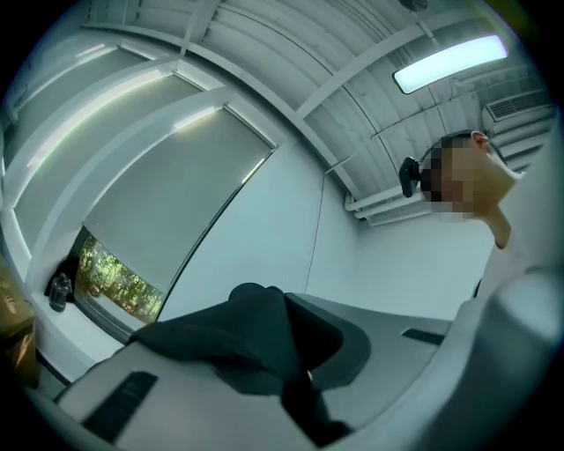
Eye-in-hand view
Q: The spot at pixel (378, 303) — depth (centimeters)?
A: Roughly 102.0 centimeters.
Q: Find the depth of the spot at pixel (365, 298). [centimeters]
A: Roughly 115.1 centimeters.
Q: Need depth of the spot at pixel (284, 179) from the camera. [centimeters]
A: Roughly 107.6 centimeters.
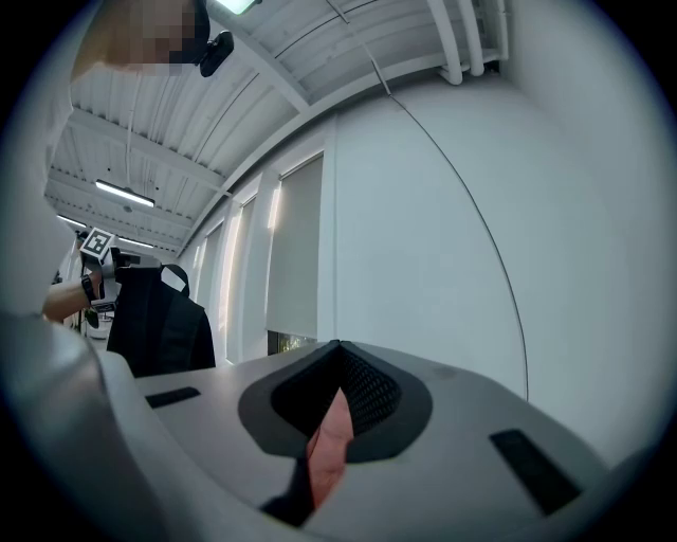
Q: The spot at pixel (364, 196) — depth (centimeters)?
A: Roughly 78.2 centimeters.
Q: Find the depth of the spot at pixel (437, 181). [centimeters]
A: Roughly 59.3 centimeters.
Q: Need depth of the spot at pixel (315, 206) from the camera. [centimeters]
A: Roughly 123.3 centimeters.
